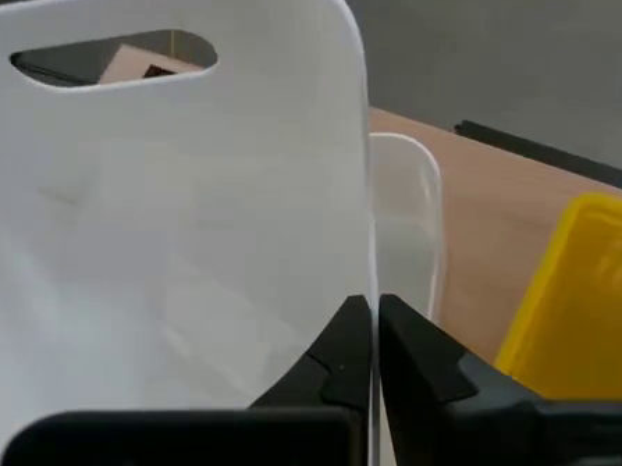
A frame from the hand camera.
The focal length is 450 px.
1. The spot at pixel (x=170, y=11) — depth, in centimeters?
around 14.2 centimeters
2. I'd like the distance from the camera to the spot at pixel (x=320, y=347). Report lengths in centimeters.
around 7.6 centimeters
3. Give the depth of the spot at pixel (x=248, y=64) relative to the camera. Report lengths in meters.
around 0.151 meters
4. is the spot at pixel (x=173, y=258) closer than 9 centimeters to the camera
no
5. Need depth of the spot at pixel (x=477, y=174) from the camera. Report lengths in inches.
around 9.9 inches
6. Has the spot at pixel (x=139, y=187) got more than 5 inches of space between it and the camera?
yes
